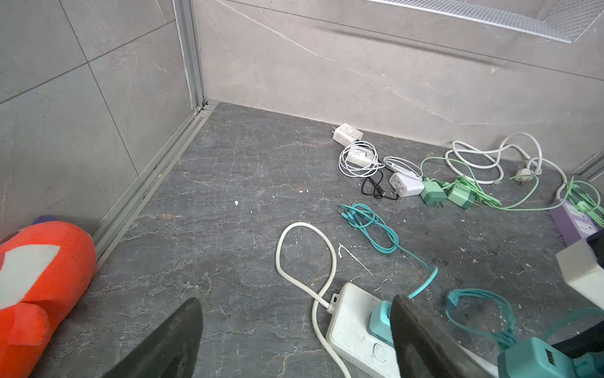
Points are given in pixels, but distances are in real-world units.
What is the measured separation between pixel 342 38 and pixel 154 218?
21.43 inches

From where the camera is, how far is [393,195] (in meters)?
0.503

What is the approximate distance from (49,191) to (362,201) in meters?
0.511

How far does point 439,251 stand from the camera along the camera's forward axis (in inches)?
16.78

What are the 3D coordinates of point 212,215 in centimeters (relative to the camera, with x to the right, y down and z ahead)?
(-15.8, 4.3, 39.7)

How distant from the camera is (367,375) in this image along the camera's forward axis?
28.7 cm

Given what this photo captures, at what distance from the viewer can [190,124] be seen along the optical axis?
1.907ft

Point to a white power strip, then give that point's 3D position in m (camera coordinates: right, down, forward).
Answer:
(355, 328), at (0.068, 0.164, 0.290)

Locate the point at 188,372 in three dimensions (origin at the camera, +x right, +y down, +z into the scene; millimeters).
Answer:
(-42, 63, 84)

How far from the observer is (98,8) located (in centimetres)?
33.0

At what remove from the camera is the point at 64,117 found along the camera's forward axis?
31.1cm

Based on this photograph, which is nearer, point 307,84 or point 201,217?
point 201,217

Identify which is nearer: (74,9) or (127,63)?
(74,9)

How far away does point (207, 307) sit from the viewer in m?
0.305

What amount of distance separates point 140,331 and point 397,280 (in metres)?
0.368

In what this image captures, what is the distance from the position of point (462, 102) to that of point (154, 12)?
0.764 meters

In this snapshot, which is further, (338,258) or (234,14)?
(234,14)

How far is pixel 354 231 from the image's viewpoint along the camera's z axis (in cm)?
42.4

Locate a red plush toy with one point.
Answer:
(20, 282)
